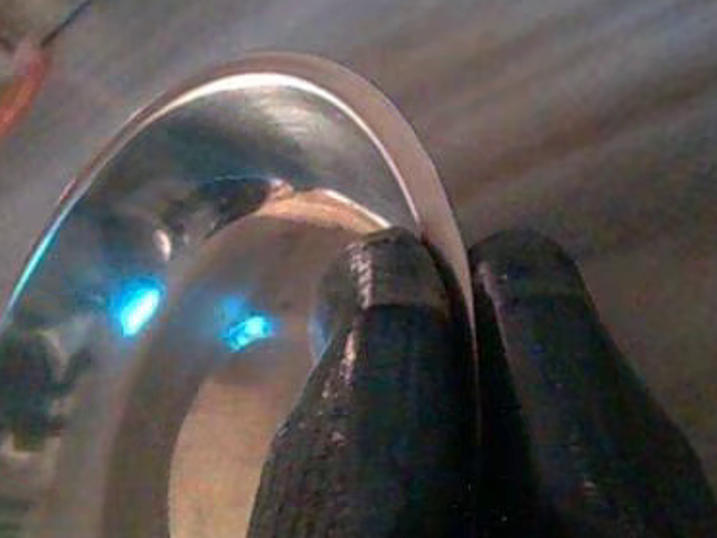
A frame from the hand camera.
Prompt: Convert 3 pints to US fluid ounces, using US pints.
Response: 48 fluid ounces

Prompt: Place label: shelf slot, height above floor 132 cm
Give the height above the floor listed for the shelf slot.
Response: 132 cm

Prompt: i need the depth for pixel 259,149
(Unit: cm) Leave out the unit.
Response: 16.4

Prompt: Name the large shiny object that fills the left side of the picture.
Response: a metal bowl

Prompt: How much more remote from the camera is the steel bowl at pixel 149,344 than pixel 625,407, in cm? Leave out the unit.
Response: 12.9

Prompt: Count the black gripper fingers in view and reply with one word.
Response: two

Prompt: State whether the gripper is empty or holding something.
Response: holding something

